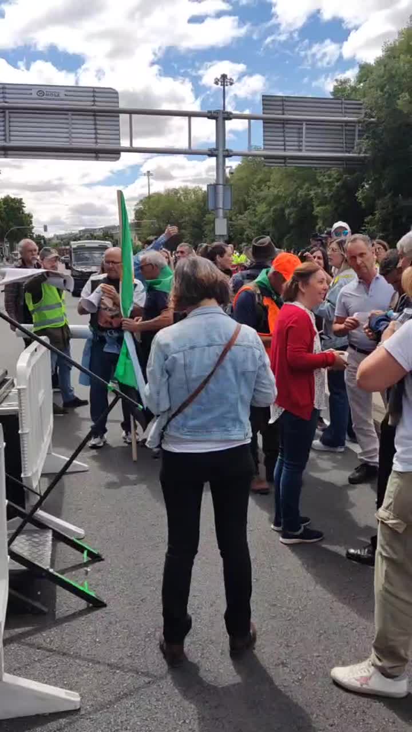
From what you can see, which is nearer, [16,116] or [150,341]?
[150,341]

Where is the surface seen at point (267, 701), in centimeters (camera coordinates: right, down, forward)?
(24, 133, 270)

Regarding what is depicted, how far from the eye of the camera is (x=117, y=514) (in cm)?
470

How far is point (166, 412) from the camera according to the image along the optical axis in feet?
9.42

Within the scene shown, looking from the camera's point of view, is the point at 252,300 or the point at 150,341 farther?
the point at 150,341

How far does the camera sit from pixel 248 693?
2.74 metres

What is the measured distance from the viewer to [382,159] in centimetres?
2841

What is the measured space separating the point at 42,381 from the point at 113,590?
1746 mm

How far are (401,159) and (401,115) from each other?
5.73 feet

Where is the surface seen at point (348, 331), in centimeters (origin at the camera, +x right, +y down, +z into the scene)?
(104, -25, 497)

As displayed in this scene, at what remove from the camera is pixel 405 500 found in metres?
2.57

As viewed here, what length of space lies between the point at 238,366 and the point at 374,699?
1.44m

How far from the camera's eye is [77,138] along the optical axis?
21.4m

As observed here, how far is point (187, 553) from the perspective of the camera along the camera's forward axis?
291cm

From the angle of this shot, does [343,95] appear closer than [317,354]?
No

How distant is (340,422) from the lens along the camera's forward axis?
605cm

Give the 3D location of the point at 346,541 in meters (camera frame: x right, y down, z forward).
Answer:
(0.88, 1.10, 4.24)

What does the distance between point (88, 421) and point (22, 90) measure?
1723 centimetres

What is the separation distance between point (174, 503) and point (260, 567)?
124 cm

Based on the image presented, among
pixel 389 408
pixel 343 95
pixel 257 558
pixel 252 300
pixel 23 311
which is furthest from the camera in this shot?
pixel 343 95

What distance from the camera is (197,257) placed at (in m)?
2.95

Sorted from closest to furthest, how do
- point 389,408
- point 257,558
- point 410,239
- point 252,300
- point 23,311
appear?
point 389,408
point 410,239
point 257,558
point 252,300
point 23,311

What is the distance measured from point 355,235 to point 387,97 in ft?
83.3
